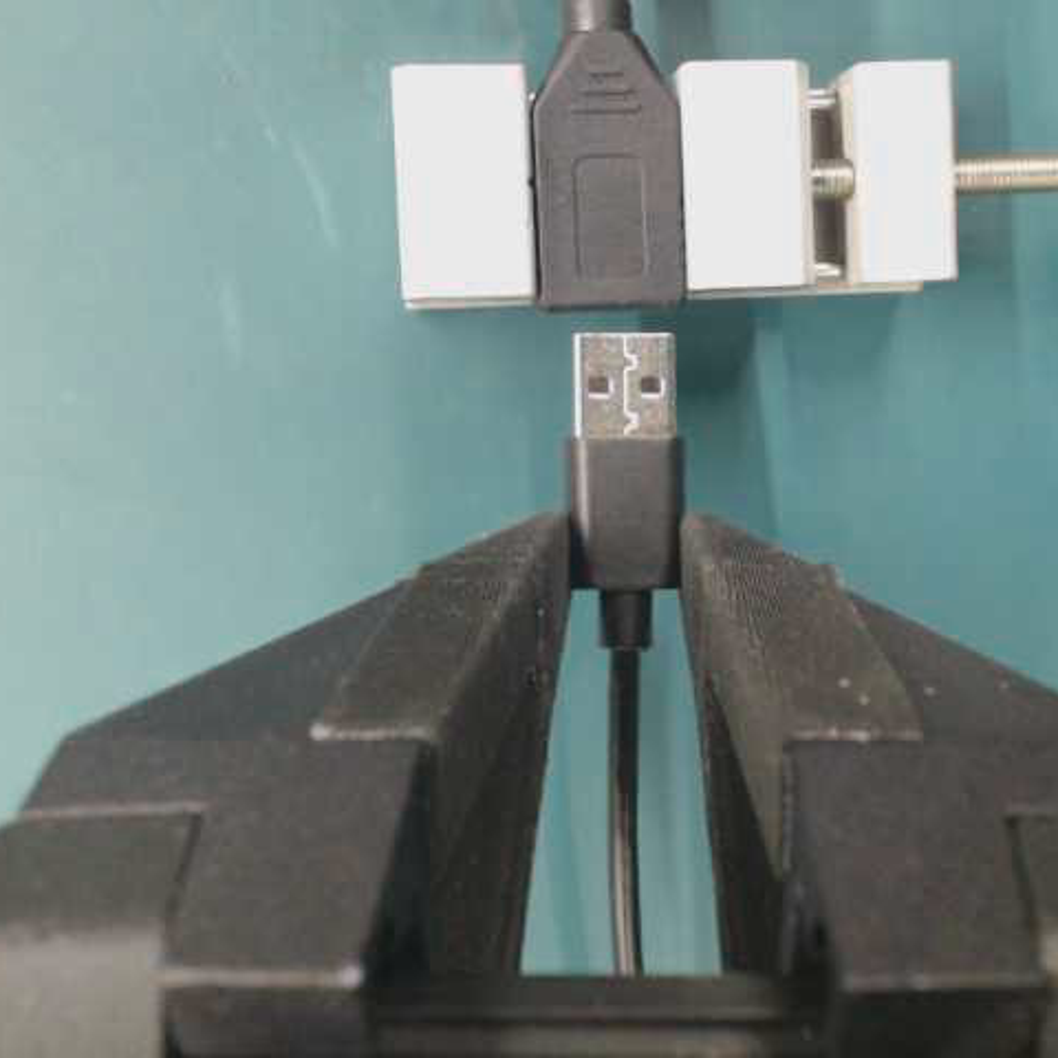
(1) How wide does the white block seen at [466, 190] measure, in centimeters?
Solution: Best guess: 1.5 centimeters.
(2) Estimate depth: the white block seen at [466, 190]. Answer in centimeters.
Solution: Its depth is about 16.2 centimeters.
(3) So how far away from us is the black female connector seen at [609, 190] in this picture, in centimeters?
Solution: Roughly 16.5 centimeters from the viewpoint.
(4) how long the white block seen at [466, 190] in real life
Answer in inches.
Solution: Best guess, 1.1 inches.
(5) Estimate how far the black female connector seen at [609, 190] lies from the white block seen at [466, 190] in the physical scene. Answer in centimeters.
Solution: roughly 1.6 centimeters
